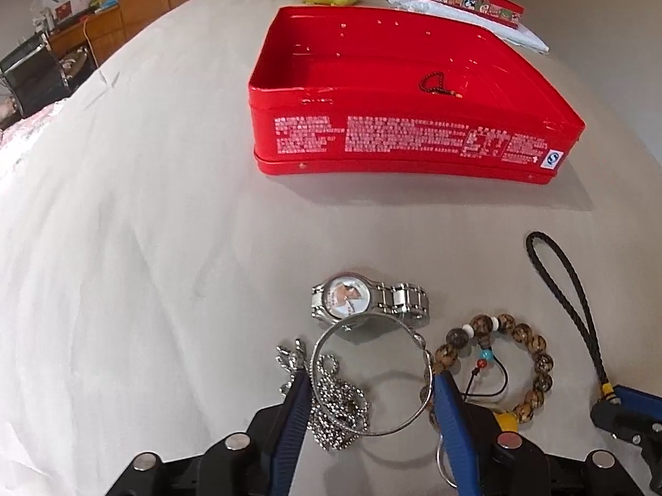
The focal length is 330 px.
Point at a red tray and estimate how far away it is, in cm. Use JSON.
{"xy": [338, 99], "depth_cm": 16.3}
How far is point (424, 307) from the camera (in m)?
0.176
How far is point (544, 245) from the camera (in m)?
0.214
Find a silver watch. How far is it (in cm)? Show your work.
Location: (347, 294)
Endpoints: (311, 299), (426, 294)
Apparent size = sqrt((426 - 311)^2 + (299 - 294)^2) = 115 px
Physical size ≈ 6.2 cm
Depth = focal length * physical size / apparent size = 330 * 6.2 / 115 = 17.8 cm
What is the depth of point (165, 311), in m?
0.155
